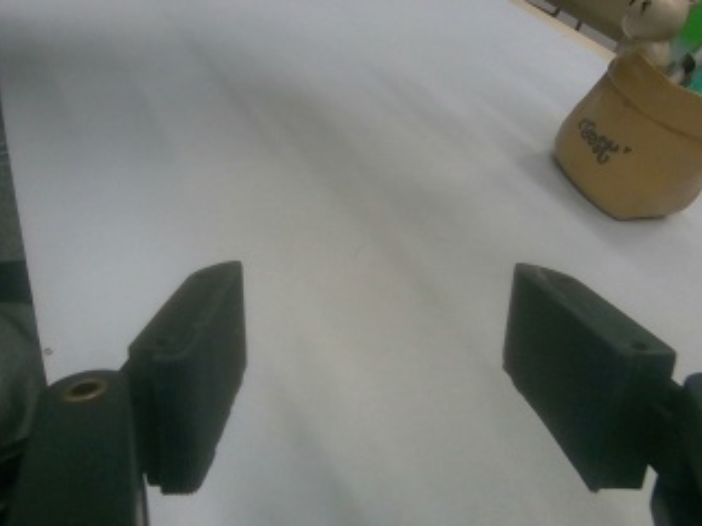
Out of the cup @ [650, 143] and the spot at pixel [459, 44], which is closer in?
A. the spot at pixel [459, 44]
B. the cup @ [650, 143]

B

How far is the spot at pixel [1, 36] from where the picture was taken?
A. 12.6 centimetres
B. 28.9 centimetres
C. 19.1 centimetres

B

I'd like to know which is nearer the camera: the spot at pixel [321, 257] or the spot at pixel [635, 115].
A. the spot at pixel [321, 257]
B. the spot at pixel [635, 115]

A

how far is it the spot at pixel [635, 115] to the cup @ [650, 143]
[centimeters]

1.7 centimetres

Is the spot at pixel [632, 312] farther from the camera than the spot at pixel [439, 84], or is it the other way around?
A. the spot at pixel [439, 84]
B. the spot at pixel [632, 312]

A

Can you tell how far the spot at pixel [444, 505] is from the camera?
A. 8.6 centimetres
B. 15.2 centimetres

B

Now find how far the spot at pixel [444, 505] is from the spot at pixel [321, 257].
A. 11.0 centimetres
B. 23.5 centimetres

A

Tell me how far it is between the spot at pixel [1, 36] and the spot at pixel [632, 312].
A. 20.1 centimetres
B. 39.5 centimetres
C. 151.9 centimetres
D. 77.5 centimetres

B

